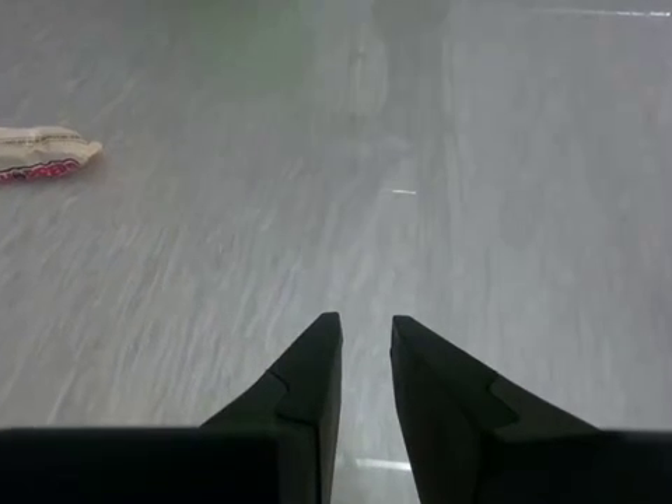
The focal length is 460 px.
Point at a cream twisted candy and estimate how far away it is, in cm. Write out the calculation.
Position in the image: (3, 154)
Edges: (19, 130), (20, 180)
Apparent size = √((20 − 19)² + (180 − 130)²) = 50 px
True size ≈ 2.6 cm
Depth = focal length × true size ÷ apparent size = 460 × 2.6 ÷ 50 = 23.9 cm
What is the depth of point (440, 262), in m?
0.225
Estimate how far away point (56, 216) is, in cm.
23.5
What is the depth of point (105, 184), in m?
0.247
